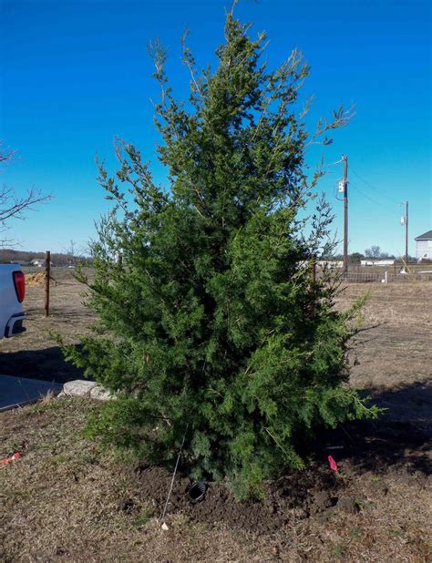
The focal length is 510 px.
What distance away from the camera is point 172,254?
3363mm

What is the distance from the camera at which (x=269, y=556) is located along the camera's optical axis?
2771mm

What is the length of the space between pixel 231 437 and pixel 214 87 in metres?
2.44

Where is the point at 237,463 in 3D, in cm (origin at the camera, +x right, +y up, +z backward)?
(14, -117, -329)

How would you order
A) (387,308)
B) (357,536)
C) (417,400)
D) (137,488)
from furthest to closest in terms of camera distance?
(387,308), (417,400), (137,488), (357,536)

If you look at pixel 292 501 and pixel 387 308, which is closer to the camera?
pixel 292 501

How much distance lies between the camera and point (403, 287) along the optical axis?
20.5 metres

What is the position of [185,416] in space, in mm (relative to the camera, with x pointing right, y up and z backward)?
(-191, -845, -3178)

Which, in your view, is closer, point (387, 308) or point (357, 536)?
point (357, 536)

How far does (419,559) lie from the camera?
2.72 meters

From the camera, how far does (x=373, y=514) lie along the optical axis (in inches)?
125

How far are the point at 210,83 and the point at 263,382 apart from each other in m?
2.22

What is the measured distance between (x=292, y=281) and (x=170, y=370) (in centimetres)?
101

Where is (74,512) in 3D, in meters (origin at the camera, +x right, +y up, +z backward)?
(-0.89, -1.45, -3.20)

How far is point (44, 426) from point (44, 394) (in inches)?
42.9

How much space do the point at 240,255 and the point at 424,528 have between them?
6.43ft

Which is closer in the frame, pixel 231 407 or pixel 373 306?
pixel 231 407

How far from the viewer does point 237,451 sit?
2990mm

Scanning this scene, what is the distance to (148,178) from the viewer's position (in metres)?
3.84

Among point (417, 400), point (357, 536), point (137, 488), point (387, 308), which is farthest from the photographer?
point (387, 308)

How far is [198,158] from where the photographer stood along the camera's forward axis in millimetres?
3697

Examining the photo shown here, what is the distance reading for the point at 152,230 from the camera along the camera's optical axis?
3.59 m

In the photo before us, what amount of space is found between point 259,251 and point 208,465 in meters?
1.46
